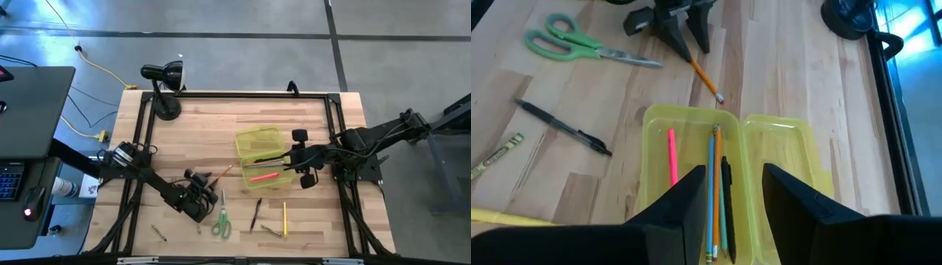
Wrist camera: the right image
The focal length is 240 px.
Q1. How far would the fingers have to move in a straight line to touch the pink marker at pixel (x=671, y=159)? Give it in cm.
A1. 22.8 centimeters

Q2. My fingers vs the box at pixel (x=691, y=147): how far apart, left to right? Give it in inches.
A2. left by 1.6 inches

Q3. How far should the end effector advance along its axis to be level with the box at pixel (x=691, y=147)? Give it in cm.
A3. 22.7 centimeters

